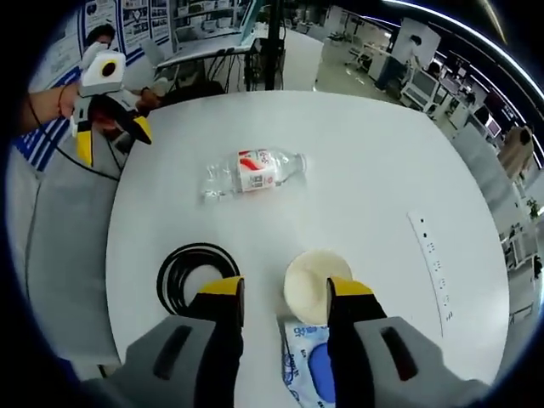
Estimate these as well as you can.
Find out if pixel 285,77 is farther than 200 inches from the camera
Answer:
No
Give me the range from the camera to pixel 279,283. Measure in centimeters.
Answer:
Depth: 21.4 centimeters.
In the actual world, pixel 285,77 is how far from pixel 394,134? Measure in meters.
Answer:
That's roughly 1.653 meters.
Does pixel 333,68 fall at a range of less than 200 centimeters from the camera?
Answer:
No
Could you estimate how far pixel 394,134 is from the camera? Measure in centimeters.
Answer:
43.9 centimeters.
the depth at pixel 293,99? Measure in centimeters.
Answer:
I'd say 45.8 centimeters.
